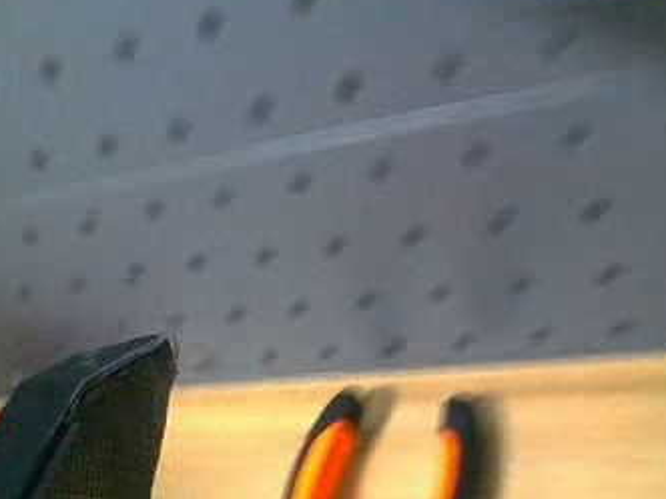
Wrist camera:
### How far into the scene is pixel [392, 283], counting from the camera in mm? Just the number.
260

### I'd like the distance from the camera to pixel [281, 149]. Give it in mm. Just the number.
225

### Give the depth of pixel [63, 297] relative to the camera. Give it in mm. Just the number.
300

